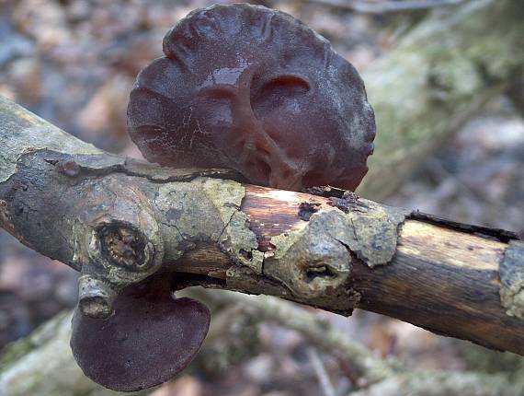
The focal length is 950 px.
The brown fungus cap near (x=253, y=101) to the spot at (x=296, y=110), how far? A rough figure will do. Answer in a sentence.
The distance separating the brown fungus cap near (x=253, y=101) and the spot at (x=296, y=110) is roughly 1 centimeter.
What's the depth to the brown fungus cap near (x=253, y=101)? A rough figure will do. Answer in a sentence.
The range from the camera to the brown fungus cap near (x=253, y=101) is 23 centimeters.
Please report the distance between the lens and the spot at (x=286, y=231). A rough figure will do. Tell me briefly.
The camera depth at the spot at (x=286, y=231) is 21 centimeters.
